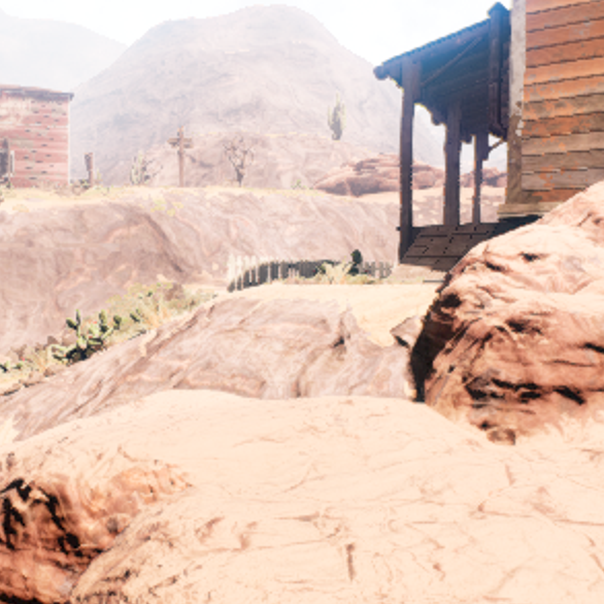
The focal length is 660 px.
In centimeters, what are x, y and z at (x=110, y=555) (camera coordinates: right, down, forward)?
(-64, 83, 209)

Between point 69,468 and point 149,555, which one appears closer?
point 149,555

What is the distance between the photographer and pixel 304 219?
98.6 feet

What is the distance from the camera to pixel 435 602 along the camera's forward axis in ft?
5.41

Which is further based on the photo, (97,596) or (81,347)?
(81,347)

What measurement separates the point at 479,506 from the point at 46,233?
82.7 ft

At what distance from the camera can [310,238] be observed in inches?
1146

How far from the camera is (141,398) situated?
513cm

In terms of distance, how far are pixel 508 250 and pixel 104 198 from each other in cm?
2684

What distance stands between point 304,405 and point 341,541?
5.87 feet

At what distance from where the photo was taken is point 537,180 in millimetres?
8680

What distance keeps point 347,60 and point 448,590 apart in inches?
3368

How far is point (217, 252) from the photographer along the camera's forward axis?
2677 cm

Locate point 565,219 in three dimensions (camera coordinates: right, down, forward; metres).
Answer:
(1.71, -0.56, 4.82)

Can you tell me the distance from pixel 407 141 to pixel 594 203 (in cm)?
666

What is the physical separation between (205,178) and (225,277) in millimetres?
31994

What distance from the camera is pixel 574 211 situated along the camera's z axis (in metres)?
4.79

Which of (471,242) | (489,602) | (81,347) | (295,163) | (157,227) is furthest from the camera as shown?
(295,163)

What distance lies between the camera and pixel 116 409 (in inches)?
196

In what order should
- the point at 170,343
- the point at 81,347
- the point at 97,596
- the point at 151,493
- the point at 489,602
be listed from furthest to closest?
1. the point at 81,347
2. the point at 170,343
3. the point at 151,493
4. the point at 97,596
5. the point at 489,602

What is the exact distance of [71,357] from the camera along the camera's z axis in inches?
306

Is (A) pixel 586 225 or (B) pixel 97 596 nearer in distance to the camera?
(B) pixel 97 596

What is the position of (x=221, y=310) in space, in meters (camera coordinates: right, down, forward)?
(-0.78, 0.07, 6.06)
